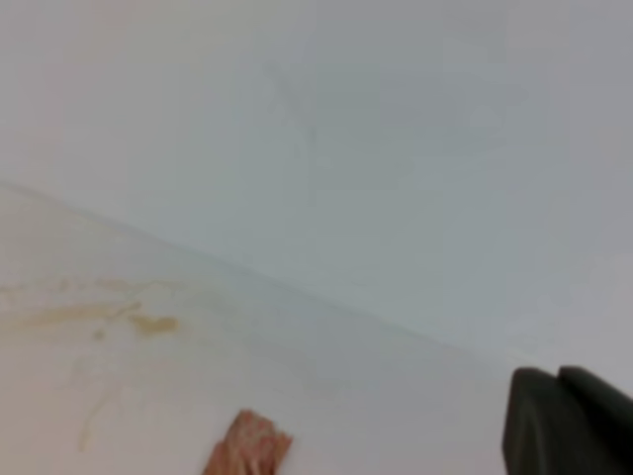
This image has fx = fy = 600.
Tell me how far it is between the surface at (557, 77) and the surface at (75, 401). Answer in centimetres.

47.3 cm

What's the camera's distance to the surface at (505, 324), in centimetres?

63.6 cm

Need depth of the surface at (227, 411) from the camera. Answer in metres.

0.542 m

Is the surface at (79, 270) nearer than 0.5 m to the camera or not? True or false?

False

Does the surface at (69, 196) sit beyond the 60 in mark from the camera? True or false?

False

